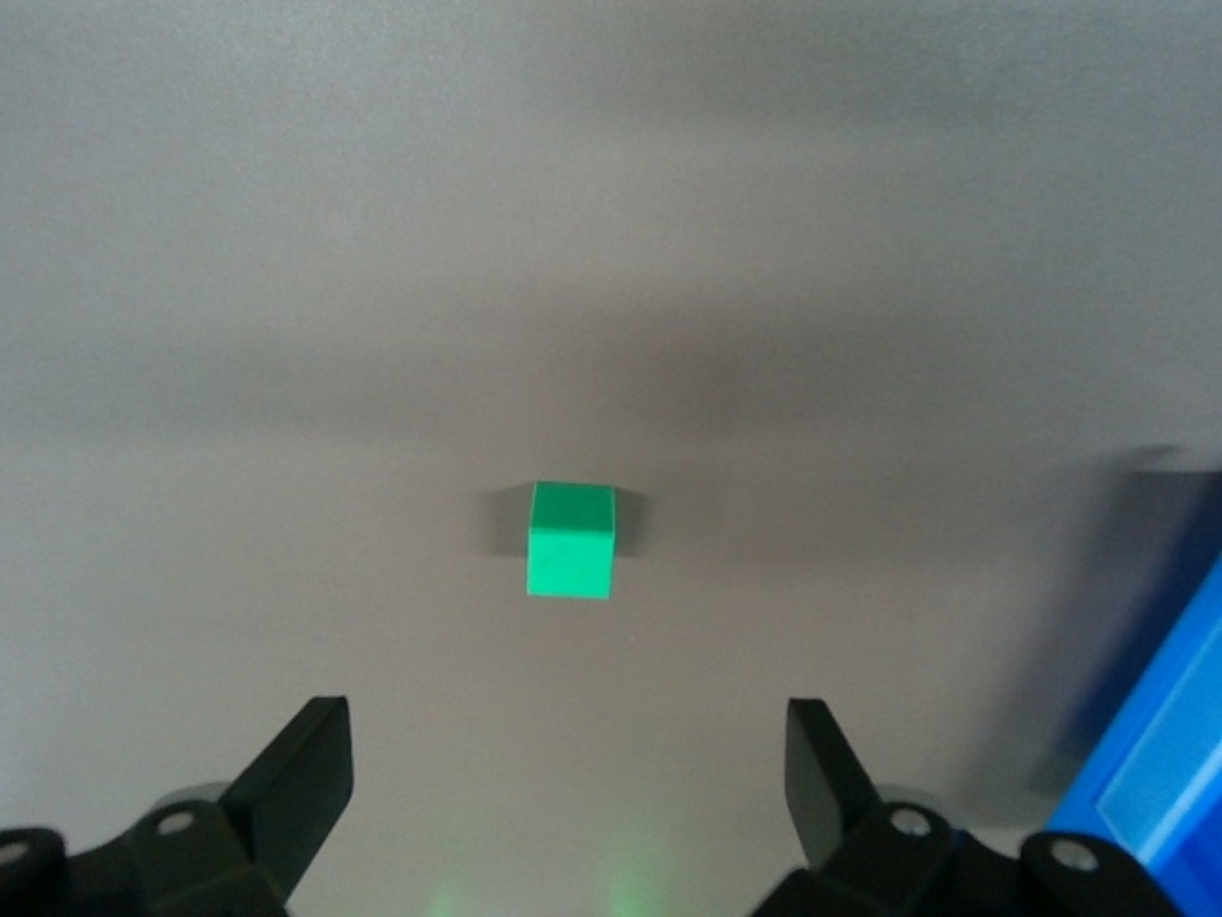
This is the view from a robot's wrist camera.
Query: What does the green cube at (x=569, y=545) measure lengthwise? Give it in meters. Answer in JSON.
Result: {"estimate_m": 0.046}
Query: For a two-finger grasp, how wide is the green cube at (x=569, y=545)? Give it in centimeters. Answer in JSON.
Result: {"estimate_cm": 3.2}
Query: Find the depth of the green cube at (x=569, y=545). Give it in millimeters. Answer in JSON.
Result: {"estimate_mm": 286}
